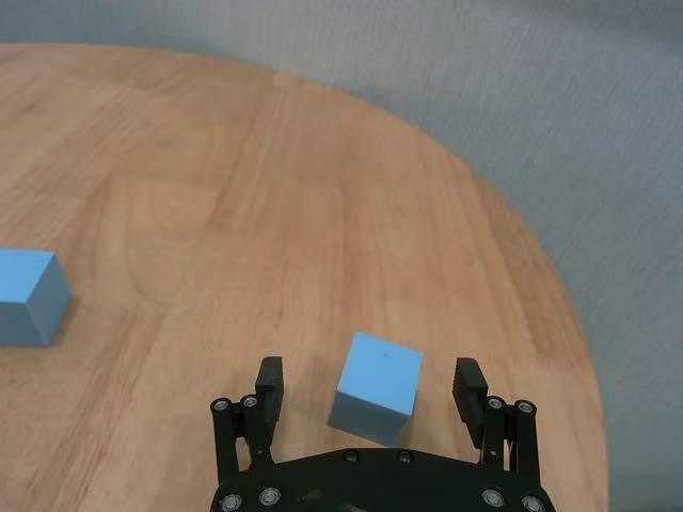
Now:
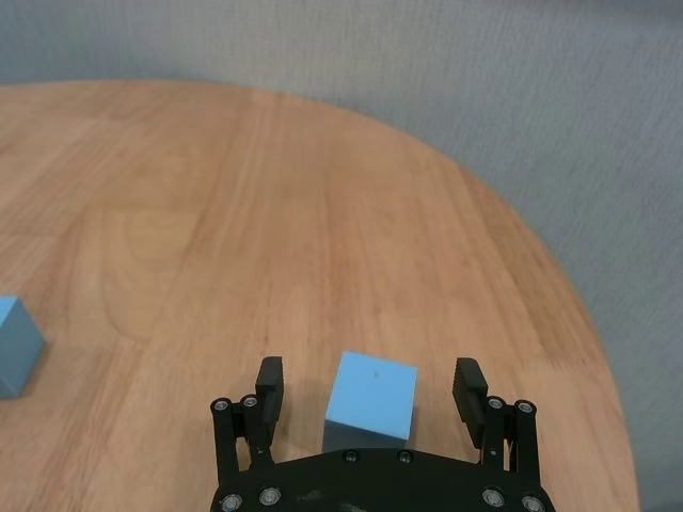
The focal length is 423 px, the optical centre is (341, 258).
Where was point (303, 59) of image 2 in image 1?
[328, 47]
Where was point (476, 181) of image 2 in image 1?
[485, 185]
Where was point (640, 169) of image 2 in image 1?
[642, 188]
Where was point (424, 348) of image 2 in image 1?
[426, 337]
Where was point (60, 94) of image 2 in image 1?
[85, 57]
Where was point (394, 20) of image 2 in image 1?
[421, 19]
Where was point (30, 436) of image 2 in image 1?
[60, 382]
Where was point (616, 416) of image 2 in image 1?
[596, 415]
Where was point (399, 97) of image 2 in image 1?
[418, 95]
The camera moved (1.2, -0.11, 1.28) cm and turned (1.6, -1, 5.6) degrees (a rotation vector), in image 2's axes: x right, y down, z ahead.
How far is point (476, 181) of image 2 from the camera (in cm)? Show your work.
Same point in image 1: (485, 185)
Lens distortion: small
Corrected for the turn = (485, 185) rotated by (-1.6, 1, -5.6) degrees = (485, 183)
Parallax in x = 485 - 476 = 9 px, too small to triangulate
Depth by eye ≈ 34.2 cm
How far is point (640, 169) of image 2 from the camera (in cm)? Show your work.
Same point in image 1: (642, 188)
Lens distortion: small
Corrected for the turn = (642, 188) rotated by (-1.6, 1, -5.6) degrees = (644, 170)
Parallax in x = 644 - 640 = 4 px, too small to triangulate
Depth by eye ≈ 41.8 cm
